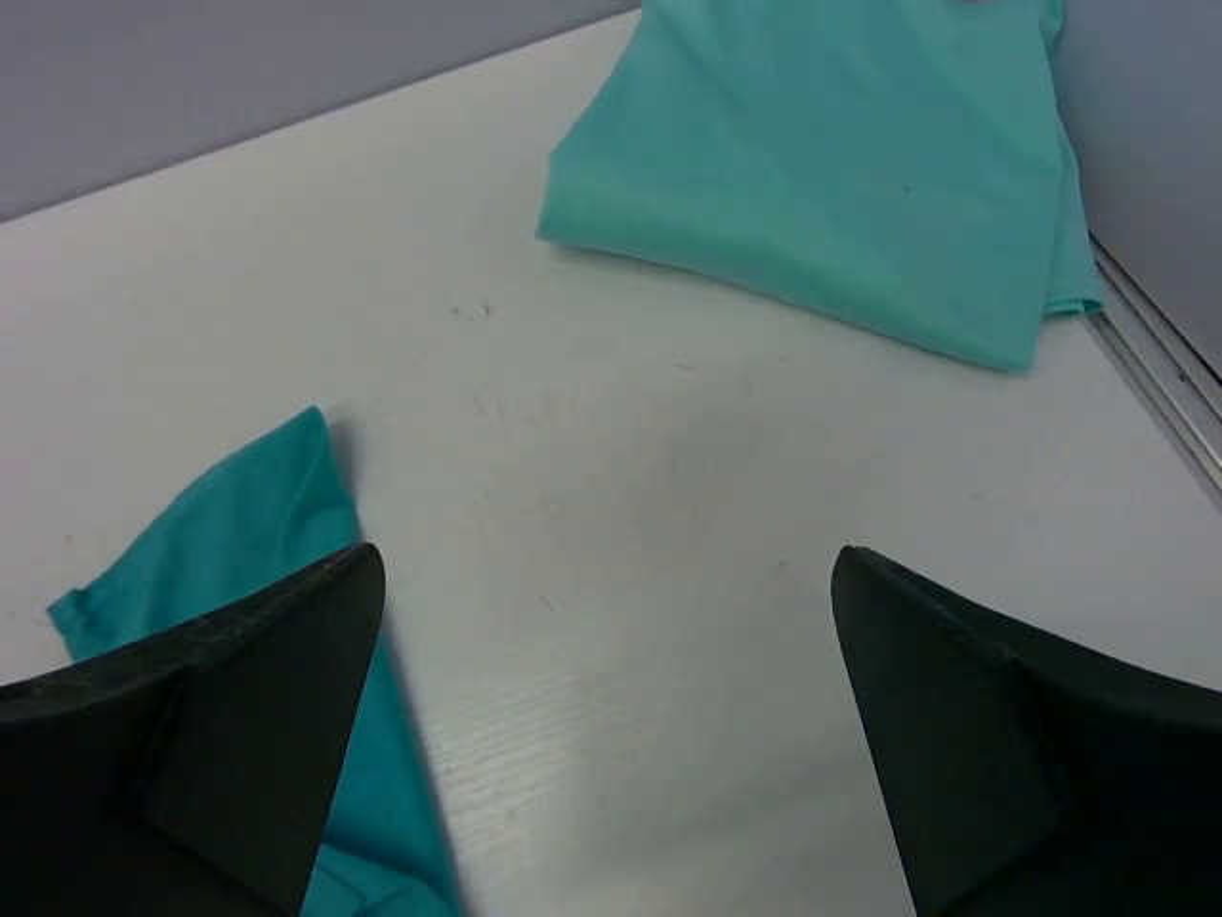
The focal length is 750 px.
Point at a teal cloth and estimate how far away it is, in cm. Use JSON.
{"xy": [860, 161], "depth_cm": 36.8}
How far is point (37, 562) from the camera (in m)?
0.348
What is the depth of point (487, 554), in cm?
32.9
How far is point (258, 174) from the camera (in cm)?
43.1
